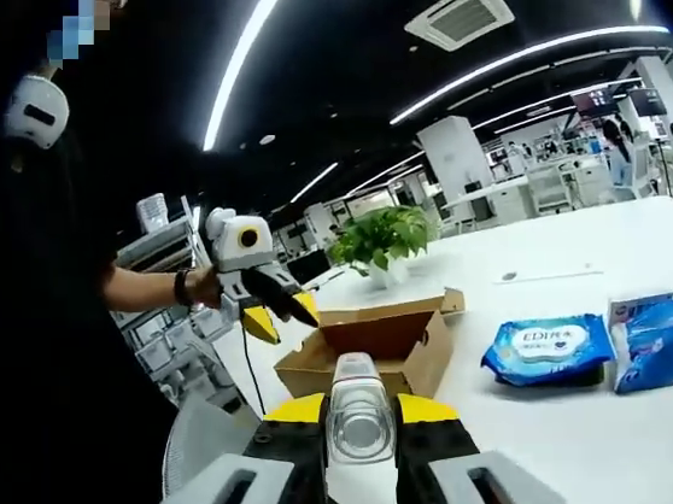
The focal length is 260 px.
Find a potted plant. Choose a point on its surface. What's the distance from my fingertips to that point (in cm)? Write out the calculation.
Where the fingertips would meet: at (381, 388), depth ~ 12.8 cm
Potted plant: at (374, 244), depth ~ 84.2 cm
Ahead = object depth - fingertip depth = 84.2 - 12.8 = 71.4 cm
Right of the fingertips ~ 3.5 cm
Down from the fingertips ~ -19.2 cm
Straight-line distance = sqrt(ahead**2 + right**2 + down**2) = sqrt(71.4**2 + 3.5**2 + (-19.2)**2) = 74.0 cm
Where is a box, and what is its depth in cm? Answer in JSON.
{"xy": [405, 338], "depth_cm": 45.9}
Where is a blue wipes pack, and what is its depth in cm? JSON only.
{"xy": [532, 352], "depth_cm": 26.3}
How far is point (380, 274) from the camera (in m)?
0.920
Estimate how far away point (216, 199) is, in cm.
392.2
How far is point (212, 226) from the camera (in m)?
0.280
